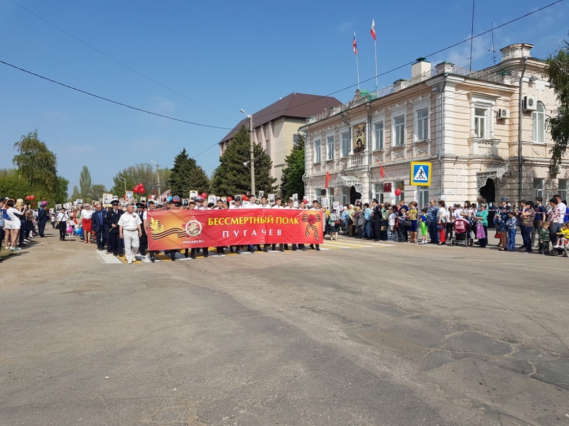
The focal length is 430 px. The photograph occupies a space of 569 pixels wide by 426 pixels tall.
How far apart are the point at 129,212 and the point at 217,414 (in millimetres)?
10391

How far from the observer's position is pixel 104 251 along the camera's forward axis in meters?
16.9

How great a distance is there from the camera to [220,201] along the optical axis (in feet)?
53.0

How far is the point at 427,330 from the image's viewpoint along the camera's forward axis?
5.78 m

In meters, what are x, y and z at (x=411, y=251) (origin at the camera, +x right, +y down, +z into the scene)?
(4.72, 1.44, 16.08)

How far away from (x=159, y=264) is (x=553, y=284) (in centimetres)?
1002

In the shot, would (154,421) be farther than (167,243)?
No

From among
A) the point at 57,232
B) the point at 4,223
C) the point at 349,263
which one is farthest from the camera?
the point at 57,232

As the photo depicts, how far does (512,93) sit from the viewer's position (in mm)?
29031

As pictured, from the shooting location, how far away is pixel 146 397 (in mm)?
3949

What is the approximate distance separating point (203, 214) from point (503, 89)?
937 inches

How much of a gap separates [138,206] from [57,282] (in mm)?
7626

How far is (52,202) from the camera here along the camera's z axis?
215 feet

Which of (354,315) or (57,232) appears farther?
(57,232)

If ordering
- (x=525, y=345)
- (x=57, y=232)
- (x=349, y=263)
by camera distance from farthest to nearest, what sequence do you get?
(x=57, y=232) → (x=349, y=263) → (x=525, y=345)

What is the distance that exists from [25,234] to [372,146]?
78.8 feet

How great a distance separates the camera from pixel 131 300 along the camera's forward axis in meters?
7.90

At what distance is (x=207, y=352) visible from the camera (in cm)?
509

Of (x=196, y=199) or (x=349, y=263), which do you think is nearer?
(x=349, y=263)

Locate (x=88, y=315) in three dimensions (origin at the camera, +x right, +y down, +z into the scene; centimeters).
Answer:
(-314, 165, 692)

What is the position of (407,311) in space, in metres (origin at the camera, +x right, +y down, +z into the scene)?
(1.91, 1.54, 6.75)

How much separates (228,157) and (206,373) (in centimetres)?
5124

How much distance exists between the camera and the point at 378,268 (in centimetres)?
1105
